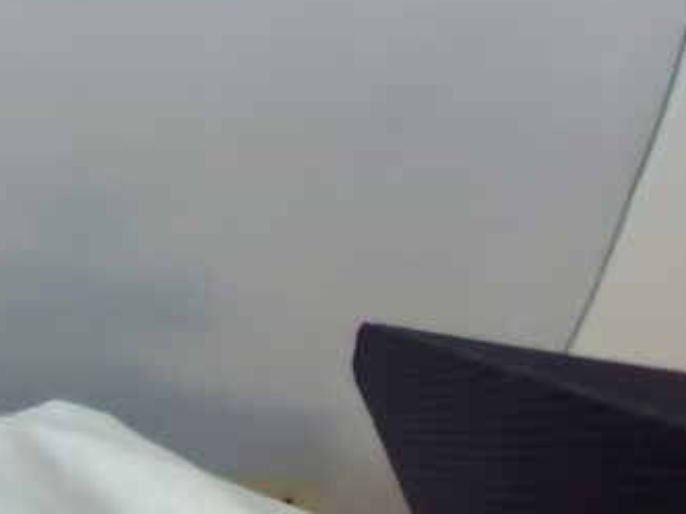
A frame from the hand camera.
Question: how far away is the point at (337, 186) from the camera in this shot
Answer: roughly 18.7 inches

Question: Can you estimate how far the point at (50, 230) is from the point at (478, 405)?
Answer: roughly 15.1 inches

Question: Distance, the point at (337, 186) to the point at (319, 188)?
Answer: roughly 0.5 inches

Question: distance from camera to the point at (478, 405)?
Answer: roughly 3.2 inches

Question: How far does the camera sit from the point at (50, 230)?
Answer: roughly 16.1 inches

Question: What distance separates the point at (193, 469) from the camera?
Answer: roughly 11.8 inches

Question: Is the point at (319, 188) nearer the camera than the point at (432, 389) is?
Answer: no

